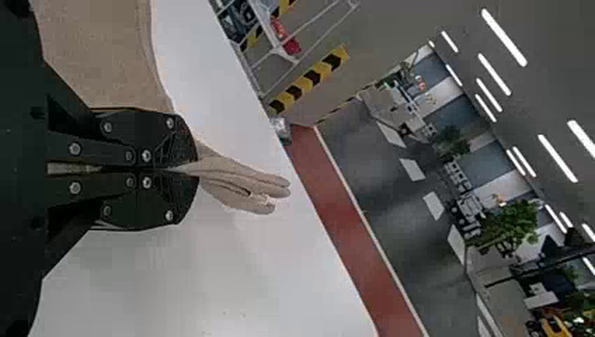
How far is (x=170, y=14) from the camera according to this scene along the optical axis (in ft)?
1.672

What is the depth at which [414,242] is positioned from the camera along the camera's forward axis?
4.094 metres

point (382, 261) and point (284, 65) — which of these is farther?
point (382, 261)

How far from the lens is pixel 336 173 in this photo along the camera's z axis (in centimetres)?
317.5

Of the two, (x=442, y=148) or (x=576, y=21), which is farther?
(x=442, y=148)

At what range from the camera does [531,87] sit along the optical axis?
17.728 ft

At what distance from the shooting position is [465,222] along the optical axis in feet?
27.076

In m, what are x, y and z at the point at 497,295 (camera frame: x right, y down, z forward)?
(4.219, 2.771, 6.518)

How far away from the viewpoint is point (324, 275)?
0.464m

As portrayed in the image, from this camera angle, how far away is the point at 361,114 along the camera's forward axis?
5757 mm

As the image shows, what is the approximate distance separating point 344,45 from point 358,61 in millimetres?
221

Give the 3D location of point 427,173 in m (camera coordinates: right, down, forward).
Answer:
(3.439, 0.169, 8.351)

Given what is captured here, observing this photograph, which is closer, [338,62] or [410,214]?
[338,62]

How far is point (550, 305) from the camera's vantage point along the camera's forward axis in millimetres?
8912

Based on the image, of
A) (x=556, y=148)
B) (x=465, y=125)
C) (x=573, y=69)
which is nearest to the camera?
(x=573, y=69)

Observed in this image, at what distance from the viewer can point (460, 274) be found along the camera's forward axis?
17.012ft

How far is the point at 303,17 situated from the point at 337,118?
6.898 ft

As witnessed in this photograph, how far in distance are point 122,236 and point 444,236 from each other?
20.667ft

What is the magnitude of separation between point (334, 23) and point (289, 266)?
2.127 m

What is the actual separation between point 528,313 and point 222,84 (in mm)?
11185

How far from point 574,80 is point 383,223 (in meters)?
3.214

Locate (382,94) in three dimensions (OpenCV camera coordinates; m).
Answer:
(1.898, -1.714, 7.197)

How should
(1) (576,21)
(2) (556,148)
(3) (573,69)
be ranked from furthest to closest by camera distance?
(2) (556,148), (3) (573,69), (1) (576,21)
